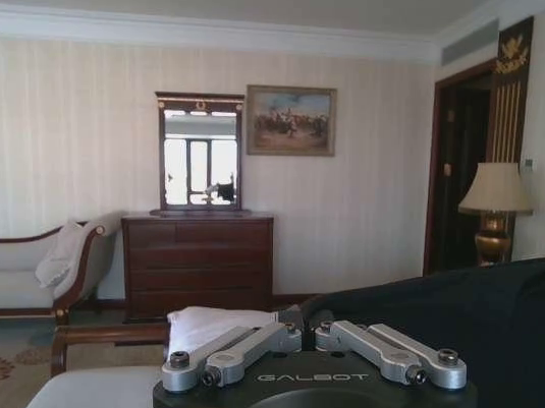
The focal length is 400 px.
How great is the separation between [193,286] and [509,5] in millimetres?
3048

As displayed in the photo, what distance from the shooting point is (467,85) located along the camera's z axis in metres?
3.470

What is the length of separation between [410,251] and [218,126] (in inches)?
85.36

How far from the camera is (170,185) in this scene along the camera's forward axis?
137.42 inches

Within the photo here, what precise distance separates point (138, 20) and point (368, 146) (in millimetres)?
2245

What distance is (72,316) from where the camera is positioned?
10.664ft

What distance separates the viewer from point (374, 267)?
3847mm

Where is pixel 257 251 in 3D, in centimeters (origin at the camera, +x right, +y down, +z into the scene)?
(-12.2, 38.5, 319.4)

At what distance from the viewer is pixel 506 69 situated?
2.781m

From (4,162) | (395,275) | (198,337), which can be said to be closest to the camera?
(198,337)

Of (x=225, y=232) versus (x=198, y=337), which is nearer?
(x=198, y=337)

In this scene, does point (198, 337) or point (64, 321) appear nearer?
point (198, 337)

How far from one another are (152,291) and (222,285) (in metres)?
0.542

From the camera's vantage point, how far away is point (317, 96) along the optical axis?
3.633 metres

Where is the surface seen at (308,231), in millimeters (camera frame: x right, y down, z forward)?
(332, 260, 3734)

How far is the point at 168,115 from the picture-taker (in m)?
3.437

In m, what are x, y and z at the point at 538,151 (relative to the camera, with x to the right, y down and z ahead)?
(1.673, -0.333, 2.504)

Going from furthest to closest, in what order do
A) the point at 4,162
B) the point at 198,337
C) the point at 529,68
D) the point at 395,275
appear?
the point at 395,275, the point at 4,162, the point at 529,68, the point at 198,337

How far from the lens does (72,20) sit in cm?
331.7

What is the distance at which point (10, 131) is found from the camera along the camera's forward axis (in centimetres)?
332.3

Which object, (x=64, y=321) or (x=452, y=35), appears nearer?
(x=64, y=321)

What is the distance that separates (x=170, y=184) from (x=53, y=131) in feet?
3.407

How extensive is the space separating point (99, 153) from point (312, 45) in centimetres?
206.2
